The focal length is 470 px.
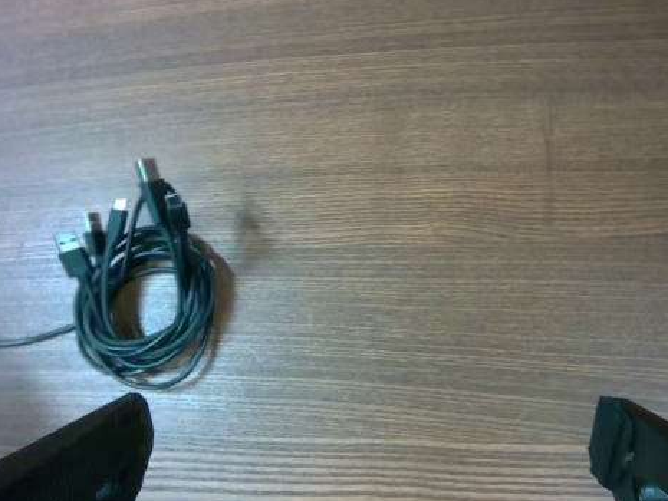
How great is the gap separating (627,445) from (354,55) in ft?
1.067

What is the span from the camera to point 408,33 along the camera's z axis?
342 mm

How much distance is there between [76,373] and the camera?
0.323 metres

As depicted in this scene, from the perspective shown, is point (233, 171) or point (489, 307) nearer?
point (489, 307)

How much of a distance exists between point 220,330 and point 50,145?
214mm

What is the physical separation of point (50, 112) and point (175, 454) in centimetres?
28.8

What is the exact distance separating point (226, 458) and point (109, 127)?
0.263m

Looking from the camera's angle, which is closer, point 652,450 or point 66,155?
point 652,450

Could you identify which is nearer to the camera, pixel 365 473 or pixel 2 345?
pixel 365 473

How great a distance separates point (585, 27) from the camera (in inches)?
12.24

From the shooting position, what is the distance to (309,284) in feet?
0.996

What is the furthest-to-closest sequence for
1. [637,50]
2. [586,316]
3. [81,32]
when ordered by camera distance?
[81,32]
[637,50]
[586,316]

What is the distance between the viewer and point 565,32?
31.3 centimetres

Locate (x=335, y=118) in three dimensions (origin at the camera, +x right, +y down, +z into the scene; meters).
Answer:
(0.002, -0.095, 0.335)

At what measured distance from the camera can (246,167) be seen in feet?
1.113

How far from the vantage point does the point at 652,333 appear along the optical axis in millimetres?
247

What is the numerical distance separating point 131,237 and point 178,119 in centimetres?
10.2

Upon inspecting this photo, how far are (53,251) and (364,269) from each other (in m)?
0.228

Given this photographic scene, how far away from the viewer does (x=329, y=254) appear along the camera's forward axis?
30.6 cm

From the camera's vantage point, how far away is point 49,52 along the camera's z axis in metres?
0.416

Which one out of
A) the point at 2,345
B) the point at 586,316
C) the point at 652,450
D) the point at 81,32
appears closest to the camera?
the point at 652,450

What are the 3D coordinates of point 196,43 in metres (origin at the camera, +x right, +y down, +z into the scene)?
(-0.109, -0.166, 0.383)

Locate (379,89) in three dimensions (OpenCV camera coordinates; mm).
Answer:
(34, -116, 333)
